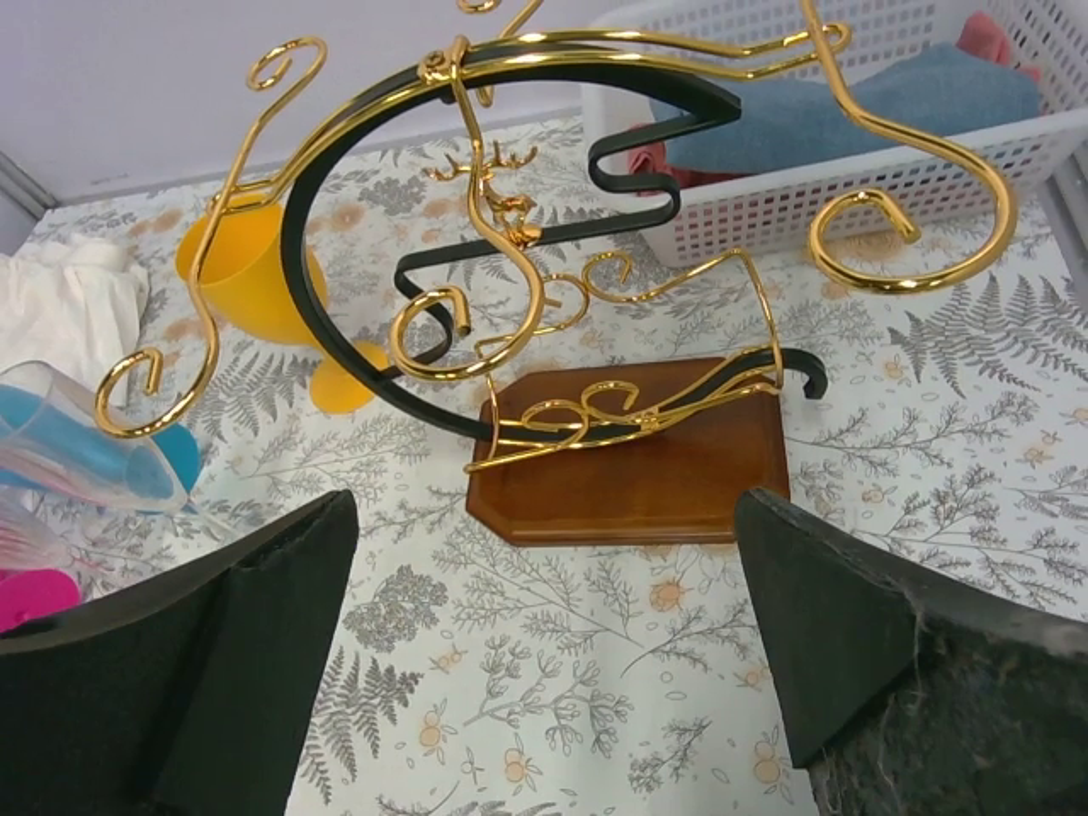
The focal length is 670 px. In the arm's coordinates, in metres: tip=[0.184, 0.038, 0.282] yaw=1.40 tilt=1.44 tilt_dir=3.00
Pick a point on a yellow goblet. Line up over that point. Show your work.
Yellow goblet: at (243, 284)
Where the gripper would land: (677, 703)
Error right in the image: about -0.234 m
Error up in the image: about 0.233 m
Image right, in the arm's axes = (cos(yaw), sin(yaw)) = (cos(1.40), sin(1.40)) = (0.170, 0.985)
Image up, in the arm's axes = (-sin(yaw), cos(yaw)) = (-0.985, 0.170)
Move = error right * image right + error up * image up = -0.234 * (0.170, 0.985) + 0.233 * (-0.985, 0.170) = (-0.269, -0.191) m
New position = tip + move = (0.184, 0.038) + (-0.269, -0.191) = (-0.085, -0.153) m
Length of the move = sqrt((-0.269)^2 + (-0.191)^2) = 0.330 m
Lined up already (within 0.02 m)? 0.330 >= 0.02, so no
